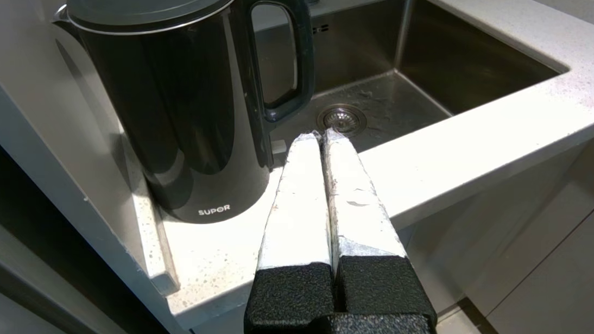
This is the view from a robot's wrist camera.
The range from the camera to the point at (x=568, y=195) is 67 centimeters.
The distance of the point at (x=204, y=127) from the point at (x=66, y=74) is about 11 centimeters.
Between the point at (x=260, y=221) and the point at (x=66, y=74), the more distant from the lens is the point at (x=260, y=221).
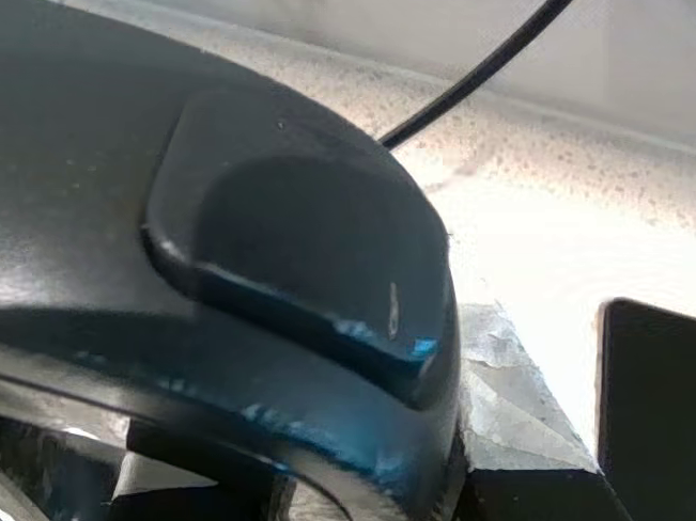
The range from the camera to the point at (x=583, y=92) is 36 centimeters.
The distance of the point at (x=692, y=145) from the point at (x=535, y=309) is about 12 centimeters.
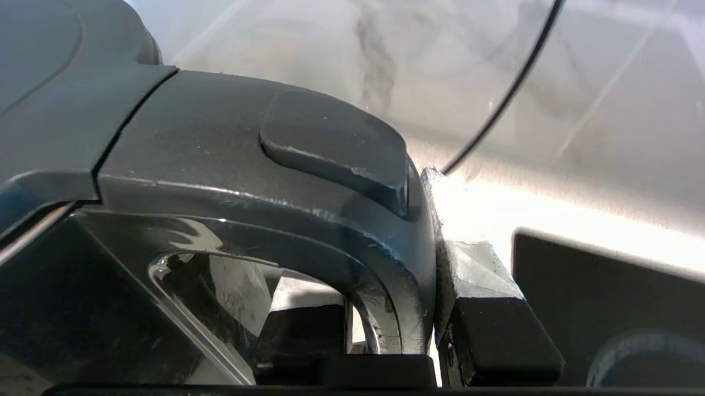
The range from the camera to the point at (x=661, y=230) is 42 centimeters.
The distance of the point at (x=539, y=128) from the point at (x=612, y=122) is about 7 centimeters.
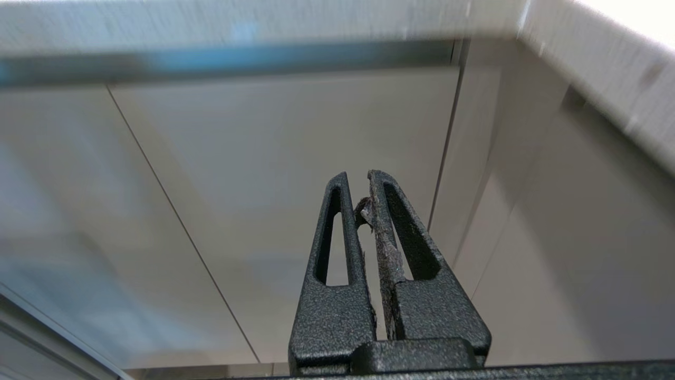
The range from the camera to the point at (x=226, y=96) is 31 centimeters.
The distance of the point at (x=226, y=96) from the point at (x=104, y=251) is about 32 centimeters.
